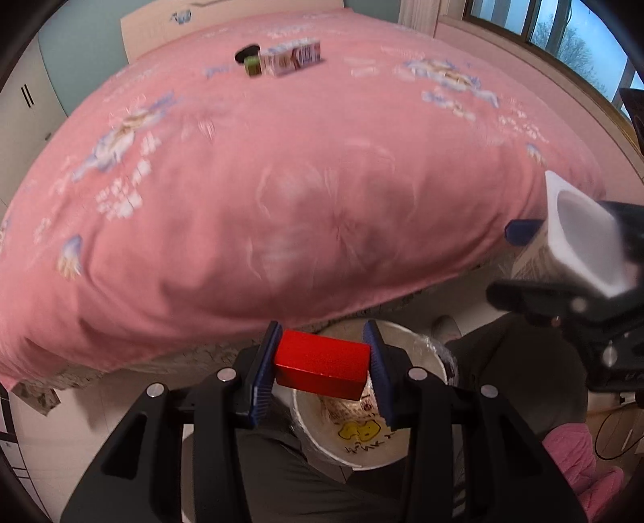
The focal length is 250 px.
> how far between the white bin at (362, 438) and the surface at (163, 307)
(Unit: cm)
Close to 43.0 centimeters.
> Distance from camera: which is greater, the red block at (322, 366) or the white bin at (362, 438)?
I think the white bin.
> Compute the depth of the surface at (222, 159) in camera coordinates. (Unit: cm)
Roughly 18.9 centimeters from the viewpoint.
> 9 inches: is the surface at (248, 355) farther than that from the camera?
nope
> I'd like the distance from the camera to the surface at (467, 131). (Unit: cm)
It's 22.2 centimeters away.
